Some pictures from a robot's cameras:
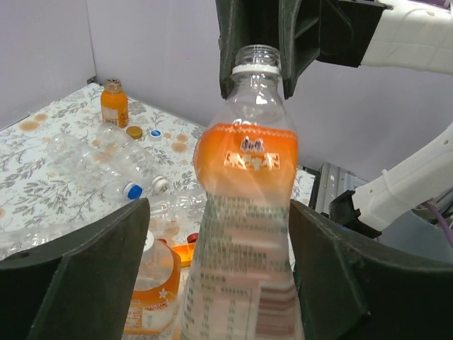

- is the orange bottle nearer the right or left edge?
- left
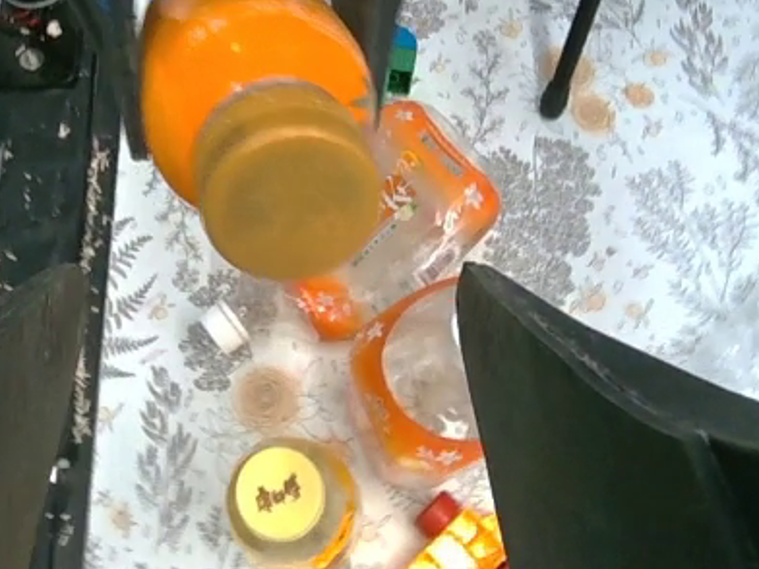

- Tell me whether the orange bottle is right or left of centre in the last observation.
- left
